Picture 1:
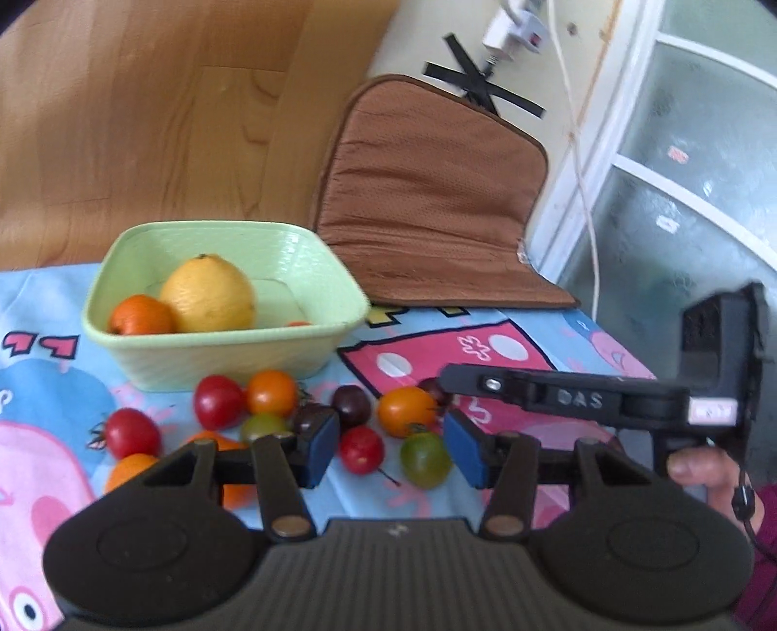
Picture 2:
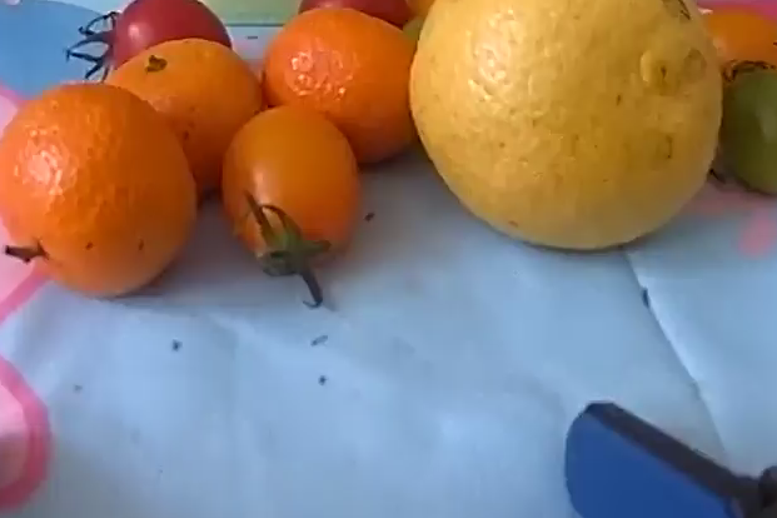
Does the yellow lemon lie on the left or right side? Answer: Right
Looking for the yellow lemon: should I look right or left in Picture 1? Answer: Left
